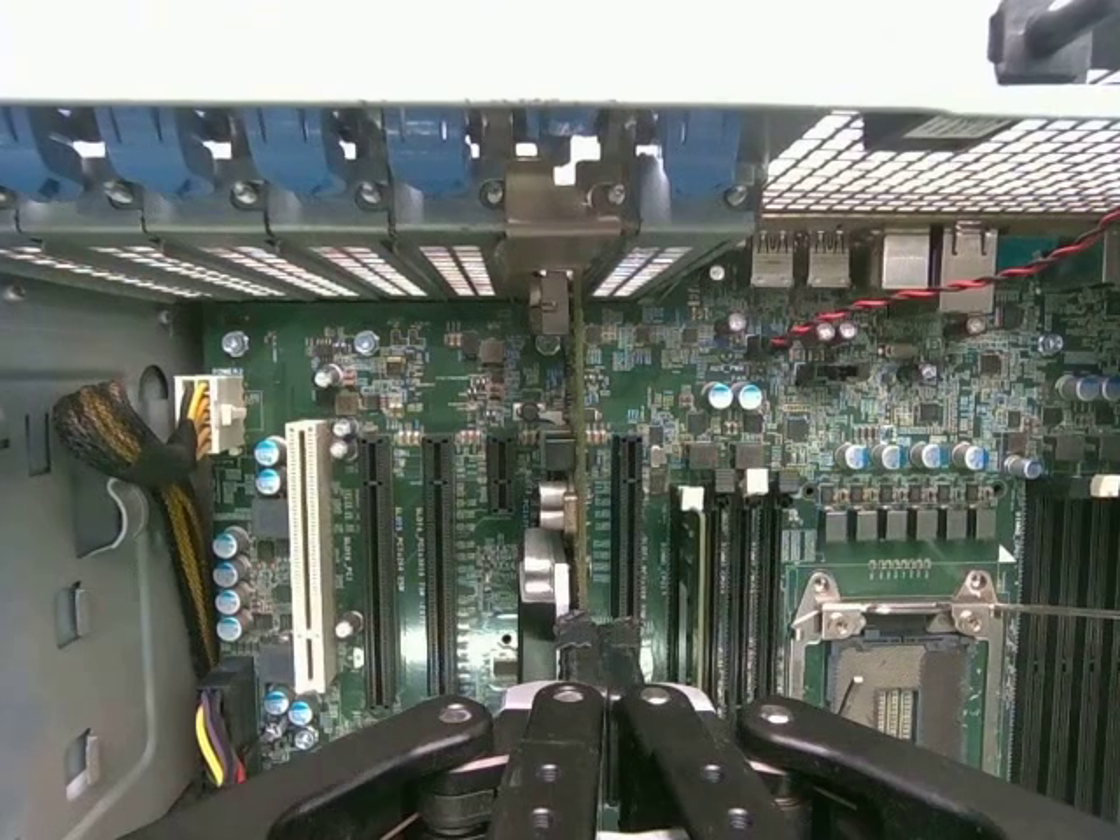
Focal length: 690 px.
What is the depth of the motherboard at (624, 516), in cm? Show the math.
True span ≈ 27.6 cm
Opposite edges: (214, 512), (1027, 520)
Span in pixels = √((1027 - 214)² + (520 - 512)²) = 813 px
Distance from the camera = focal length × true span / span in pixels = 690 × 27.6 / 813 = 23.4 cm
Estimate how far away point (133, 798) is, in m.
0.19
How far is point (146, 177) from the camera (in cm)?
10.3
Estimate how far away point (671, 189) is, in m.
0.12
